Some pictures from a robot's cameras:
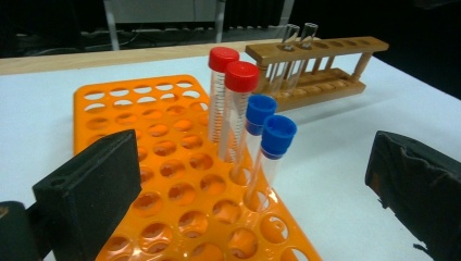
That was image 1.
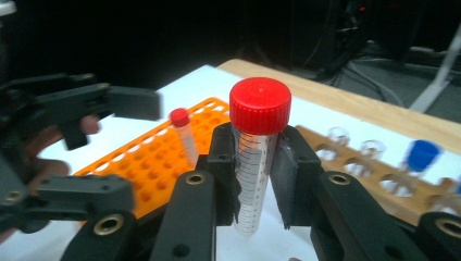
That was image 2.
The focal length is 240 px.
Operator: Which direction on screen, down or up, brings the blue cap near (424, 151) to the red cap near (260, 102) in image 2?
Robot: up
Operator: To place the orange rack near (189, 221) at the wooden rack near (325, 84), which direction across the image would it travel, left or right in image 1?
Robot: right
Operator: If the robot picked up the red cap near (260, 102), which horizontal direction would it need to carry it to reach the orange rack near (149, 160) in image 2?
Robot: left
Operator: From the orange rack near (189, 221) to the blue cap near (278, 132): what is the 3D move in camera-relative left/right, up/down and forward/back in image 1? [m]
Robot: 0.050 to the right, 0.056 up, 0.030 back
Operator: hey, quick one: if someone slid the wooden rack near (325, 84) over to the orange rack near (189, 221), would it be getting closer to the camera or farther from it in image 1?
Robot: closer
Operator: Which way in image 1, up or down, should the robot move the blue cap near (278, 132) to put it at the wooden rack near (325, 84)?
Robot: up
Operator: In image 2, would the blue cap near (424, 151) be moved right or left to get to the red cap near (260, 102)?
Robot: left
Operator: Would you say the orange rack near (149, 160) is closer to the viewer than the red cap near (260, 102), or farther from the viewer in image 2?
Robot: farther
